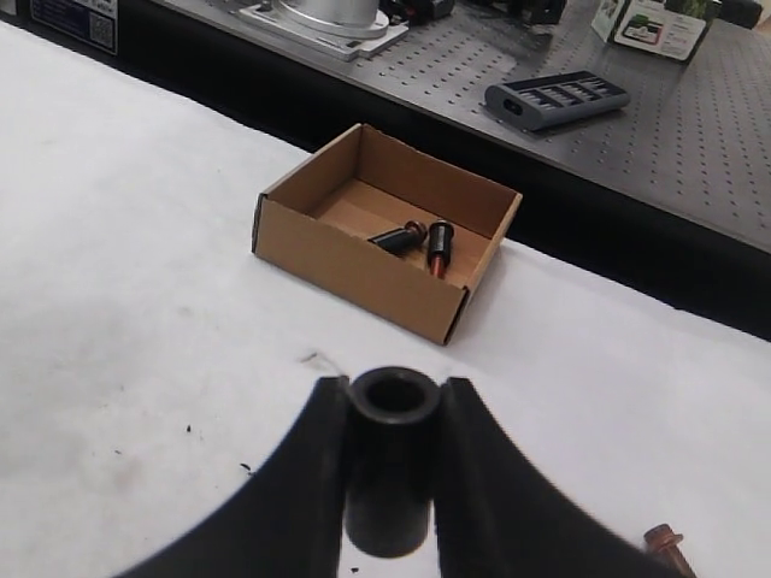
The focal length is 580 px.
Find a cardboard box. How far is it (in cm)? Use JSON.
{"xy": [368, 183], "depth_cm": 52.4}
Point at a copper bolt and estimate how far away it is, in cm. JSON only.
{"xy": [663, 541], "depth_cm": 29.8}
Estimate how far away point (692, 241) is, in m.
0.507
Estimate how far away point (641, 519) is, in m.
0.321
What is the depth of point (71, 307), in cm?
33.8
